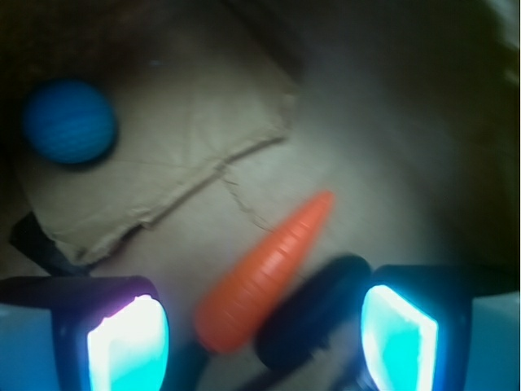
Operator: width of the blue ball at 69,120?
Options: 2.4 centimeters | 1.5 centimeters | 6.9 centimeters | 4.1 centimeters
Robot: 4.1 centimeters
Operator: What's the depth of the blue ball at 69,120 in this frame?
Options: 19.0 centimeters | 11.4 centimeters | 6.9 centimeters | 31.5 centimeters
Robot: 11.4 centimeters
